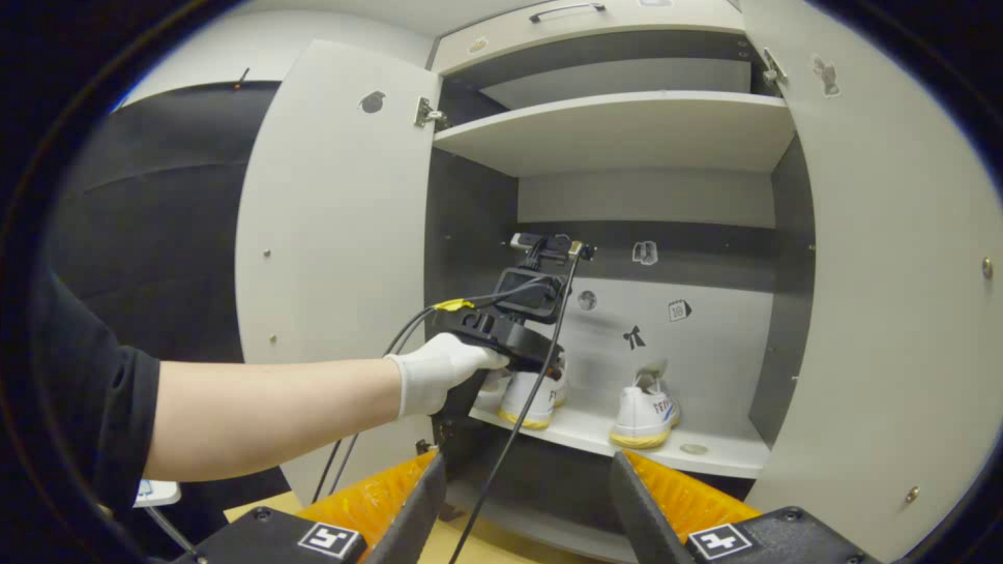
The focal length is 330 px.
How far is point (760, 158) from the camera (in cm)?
33.1
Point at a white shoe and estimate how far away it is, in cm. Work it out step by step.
Pixel: (538, 414)
Opposite edges: (505, 390), (553, 409)
Span in pixels = √((553 − 505)² + (409 − 390)²) = 52 px
Actual span ≈ 6.4 cm
Distance = focal length × actual span / span in pixels = 330 × 6.4 / 52 = 40.6 cm
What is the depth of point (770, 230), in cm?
41.3
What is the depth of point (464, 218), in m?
0.503
